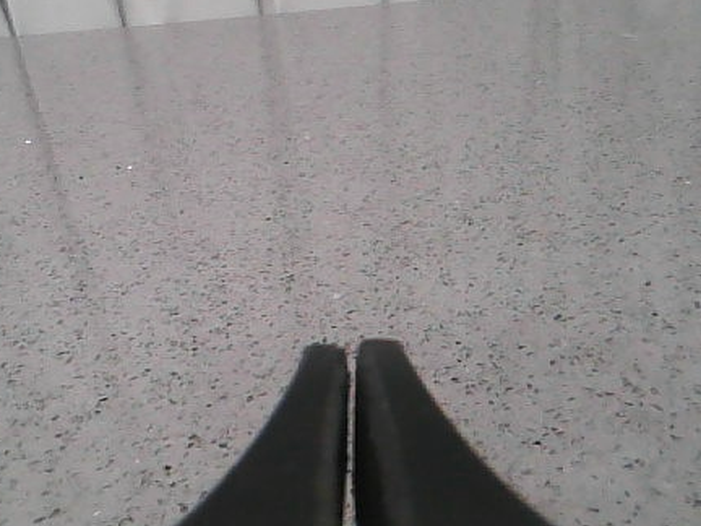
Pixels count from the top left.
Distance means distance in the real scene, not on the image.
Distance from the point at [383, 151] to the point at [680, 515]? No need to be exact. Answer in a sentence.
The 3D distance between the point at [680, 515] and the point at [383, 151] comes to 10 in.
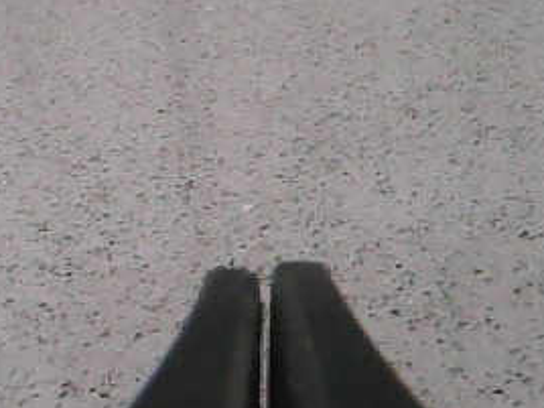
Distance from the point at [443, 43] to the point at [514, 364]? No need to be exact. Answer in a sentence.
The 3D distance between the point at [514, 364] and the point at [443, 43] comes to 7 in.
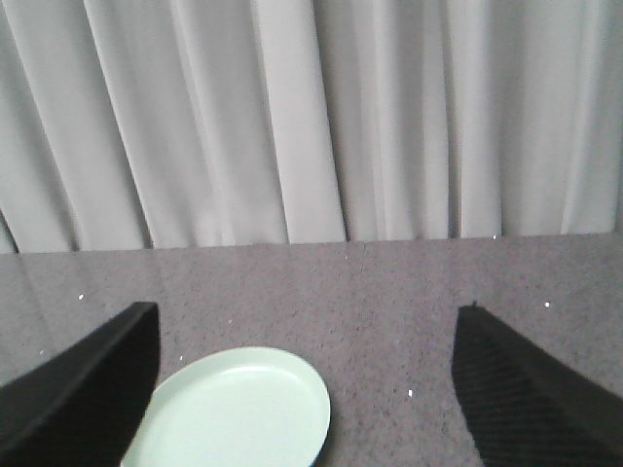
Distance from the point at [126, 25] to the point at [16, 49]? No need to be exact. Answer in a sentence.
The 3D distance between the point at [16, 49] and the point at [126, 25] comes to 8 in.
